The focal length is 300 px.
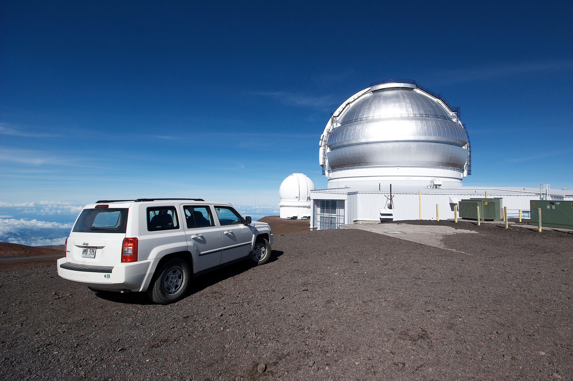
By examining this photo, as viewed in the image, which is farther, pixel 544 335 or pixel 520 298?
pixel 520 298

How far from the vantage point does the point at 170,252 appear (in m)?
4.80

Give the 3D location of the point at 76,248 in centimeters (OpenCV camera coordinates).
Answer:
(-330, 91, 471)

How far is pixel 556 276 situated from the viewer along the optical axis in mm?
6289

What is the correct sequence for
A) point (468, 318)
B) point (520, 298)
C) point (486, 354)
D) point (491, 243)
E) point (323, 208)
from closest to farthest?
point (486, 354)
point (468, 318)
point (520, 298)
point (491, 243)
point (323, 208)

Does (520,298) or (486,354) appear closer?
(486,354)

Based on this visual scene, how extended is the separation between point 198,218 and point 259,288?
1.77 meters

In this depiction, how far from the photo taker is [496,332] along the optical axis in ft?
11.9

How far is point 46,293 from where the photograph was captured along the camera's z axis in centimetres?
528

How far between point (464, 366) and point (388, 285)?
2.64m

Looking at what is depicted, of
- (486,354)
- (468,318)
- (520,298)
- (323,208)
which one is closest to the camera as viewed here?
(486,354)

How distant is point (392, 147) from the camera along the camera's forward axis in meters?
27.2

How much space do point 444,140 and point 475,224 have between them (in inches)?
482

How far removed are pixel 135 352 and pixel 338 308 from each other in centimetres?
266

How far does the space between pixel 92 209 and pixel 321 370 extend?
4.34 m

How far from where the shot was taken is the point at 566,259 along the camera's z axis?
26.7 ft

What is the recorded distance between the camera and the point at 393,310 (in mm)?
4301

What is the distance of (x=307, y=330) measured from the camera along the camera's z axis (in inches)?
146

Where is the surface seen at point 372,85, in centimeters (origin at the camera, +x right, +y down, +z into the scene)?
(971, -1191, 3391)

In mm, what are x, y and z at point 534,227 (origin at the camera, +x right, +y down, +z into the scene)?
(13166, 1937, 15906)

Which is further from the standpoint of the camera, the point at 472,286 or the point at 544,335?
the point at 472,286

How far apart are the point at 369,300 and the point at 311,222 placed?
21.7m

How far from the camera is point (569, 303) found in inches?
184
